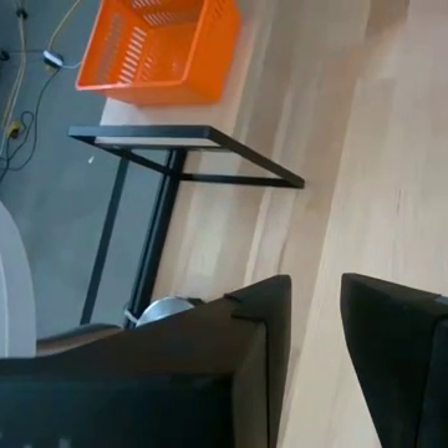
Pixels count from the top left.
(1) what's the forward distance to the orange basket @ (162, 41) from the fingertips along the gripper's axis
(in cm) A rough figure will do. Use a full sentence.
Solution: The fingertips would draw level with the orange basket @ (162, 41) after a forward move of 37 centimetres.
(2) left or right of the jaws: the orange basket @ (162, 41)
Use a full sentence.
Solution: The orange basket @ (162, 41) lies to the gripper's left.
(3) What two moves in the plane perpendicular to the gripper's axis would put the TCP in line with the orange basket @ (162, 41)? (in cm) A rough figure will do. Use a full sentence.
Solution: The sideways and vertical offset from the gripper's axis to the orange basket @ (162, 41) is 13 centimetres to the left and 10 centimetres up.
